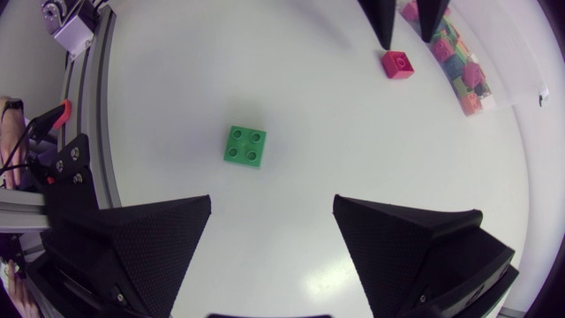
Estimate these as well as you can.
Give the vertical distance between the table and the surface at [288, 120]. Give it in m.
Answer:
0.000
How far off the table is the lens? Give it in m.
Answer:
0.185
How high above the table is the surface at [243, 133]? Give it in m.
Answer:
0.020
